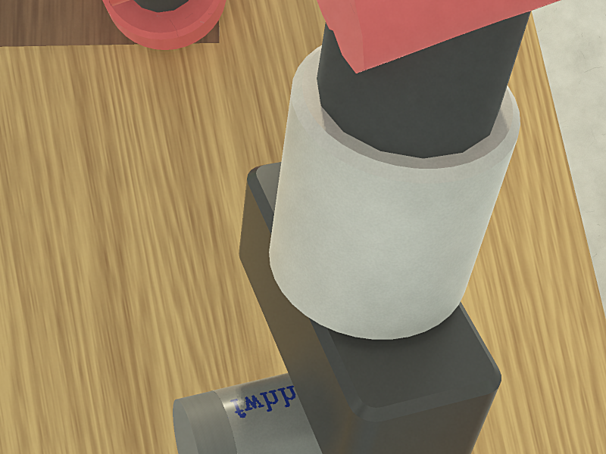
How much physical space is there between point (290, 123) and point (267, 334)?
1.724 ft

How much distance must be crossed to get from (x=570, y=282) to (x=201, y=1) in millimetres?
355

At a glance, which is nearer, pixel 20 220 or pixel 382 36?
pixel 382 36

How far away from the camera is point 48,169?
873 mm

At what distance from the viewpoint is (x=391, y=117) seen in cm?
31.5

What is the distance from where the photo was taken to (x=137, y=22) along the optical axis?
852 millimetres

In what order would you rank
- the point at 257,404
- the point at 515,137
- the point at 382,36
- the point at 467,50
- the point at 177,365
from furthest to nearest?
1. the point at 177,365
2. the point at 257,404
3. the point at 515,137
4. the point at 467,50
5. the point at 382,36

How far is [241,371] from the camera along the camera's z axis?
2.796 ft

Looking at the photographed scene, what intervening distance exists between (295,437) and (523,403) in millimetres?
443

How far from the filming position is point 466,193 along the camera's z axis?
331mm

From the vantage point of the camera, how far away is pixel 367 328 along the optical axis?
37.1cm

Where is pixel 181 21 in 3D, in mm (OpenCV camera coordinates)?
(-92, -156, 853)

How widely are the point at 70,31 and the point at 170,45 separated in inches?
3.31

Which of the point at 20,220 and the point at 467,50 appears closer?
the point at 467,50

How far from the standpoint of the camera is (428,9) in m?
0.271

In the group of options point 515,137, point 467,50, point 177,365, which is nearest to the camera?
point 467,50

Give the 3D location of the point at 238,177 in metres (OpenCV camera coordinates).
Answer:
(-0.050, -0.039, 0.873)

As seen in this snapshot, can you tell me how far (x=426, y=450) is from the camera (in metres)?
0.388

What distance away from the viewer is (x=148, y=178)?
873 millimetres

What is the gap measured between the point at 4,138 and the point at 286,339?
1.722 ft

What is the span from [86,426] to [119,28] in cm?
30.7

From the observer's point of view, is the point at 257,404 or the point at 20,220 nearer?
the point at 257,404

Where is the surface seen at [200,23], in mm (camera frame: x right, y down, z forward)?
(-78, -155, 855)
